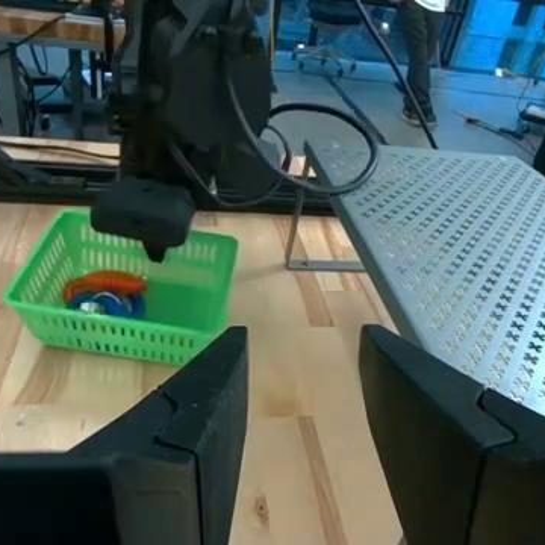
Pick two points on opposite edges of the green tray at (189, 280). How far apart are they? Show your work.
Real span: about 16.1 cm
Edges: (21, 270), (227, 304)
Span in the image = sqrt((227 - 21)^2 + (304 - 270)^2) = 209 px
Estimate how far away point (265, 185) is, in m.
0.36
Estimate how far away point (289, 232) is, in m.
0.57
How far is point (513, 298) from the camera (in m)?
0.27
